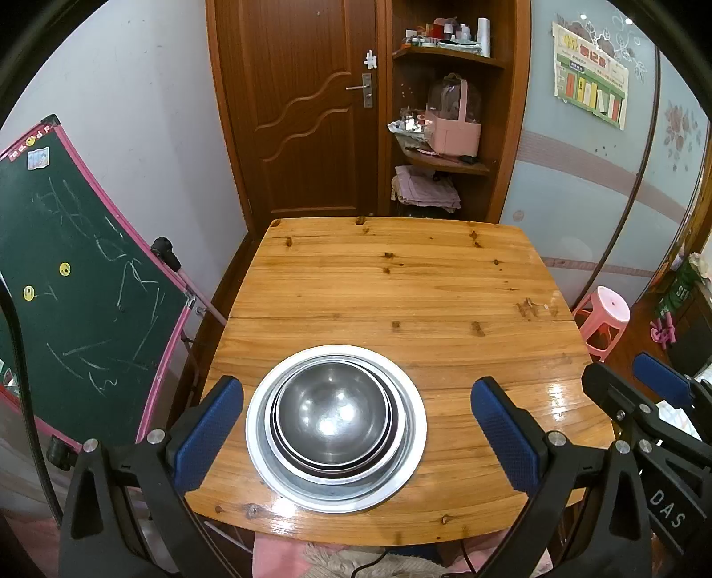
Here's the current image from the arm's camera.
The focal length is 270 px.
Measured from the camera, the closer of the spot at pixel <331, 531> and the brown door at <303, 107> is the spot at pixel <331, 531>.
The 3D distance between the wooden table at <401, 285> and the brown door at <303, 107> comes to 47.4 in.
Comparing how far the wide metal plate at <412, 427> and the wooden table at <401, 285> are from the camera, the farther is the wooden table.
